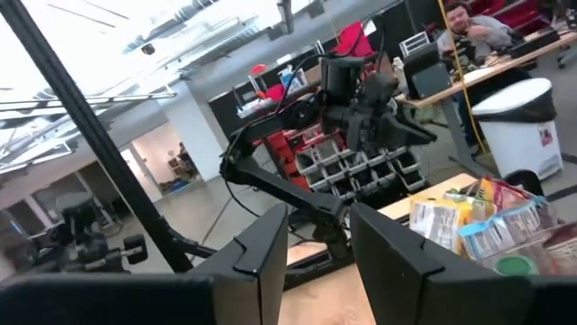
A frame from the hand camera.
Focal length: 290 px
more distant: point <410, 248> or point <297, 147> - Point <297, 147>.
distance between point <262, 206> and point <51, 53> - 3.24 m.
depth of point <262, 206> - 3.72 m.
point <417, 188> camera range - 2.33 m.
point <255, 46> to point <205, 131> dist - 1.64 m.
